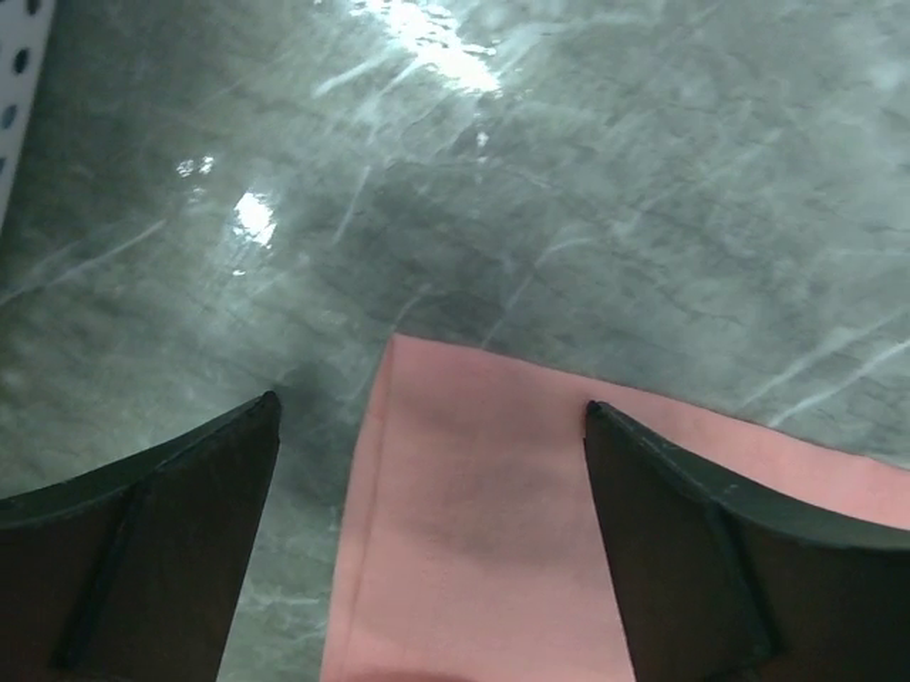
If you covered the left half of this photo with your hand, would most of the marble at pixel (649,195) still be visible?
Yes
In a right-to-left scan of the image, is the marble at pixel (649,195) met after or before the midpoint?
Before
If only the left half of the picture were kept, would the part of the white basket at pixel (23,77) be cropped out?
No
